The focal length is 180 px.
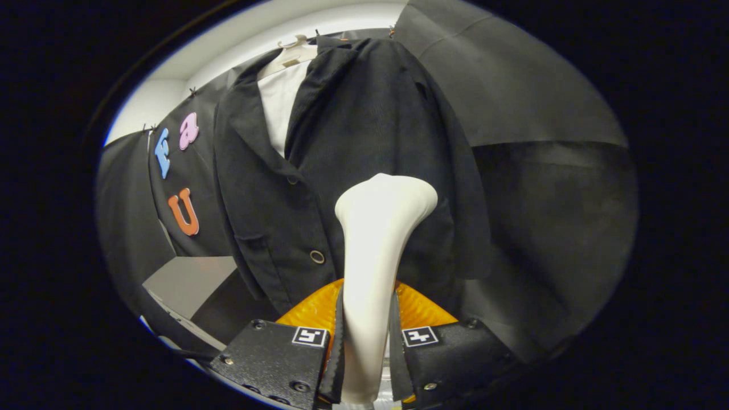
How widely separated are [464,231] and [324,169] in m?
0.206

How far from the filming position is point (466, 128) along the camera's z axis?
1.179ft

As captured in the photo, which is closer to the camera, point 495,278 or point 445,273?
point 445,273

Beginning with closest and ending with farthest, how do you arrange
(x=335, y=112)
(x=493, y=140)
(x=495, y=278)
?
(x=335, y=112)
(x=493, y=140)
(x=495, y=278)

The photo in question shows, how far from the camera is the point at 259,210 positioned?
231 mm

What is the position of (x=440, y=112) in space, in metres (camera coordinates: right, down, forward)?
(0.095, -0.147, 0.202)

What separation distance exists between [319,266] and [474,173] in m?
0.252

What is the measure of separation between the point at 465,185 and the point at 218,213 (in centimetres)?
99.8

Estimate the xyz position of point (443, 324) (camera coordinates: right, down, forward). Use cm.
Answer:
(3.6, 6.5, 6.5)

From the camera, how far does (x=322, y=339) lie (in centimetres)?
5.7

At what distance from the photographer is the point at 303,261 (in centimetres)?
23.5

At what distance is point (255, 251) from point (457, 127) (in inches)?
14.38

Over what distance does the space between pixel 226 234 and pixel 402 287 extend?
366 millimetres

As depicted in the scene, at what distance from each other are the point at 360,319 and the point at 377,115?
233 millimetres

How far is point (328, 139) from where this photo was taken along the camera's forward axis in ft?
0.692

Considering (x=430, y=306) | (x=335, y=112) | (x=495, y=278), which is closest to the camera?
(x=430, y=306)

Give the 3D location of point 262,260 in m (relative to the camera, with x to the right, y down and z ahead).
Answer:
(-0.171, 0.097, 0.246)

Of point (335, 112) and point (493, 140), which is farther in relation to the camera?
point (493, 140)

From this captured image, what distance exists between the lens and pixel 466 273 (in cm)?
23.9

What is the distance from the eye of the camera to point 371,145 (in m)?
0.205

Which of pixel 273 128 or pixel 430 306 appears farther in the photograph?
pixel 273 128

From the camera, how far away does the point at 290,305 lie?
250 mm

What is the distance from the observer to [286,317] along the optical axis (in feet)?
0.256
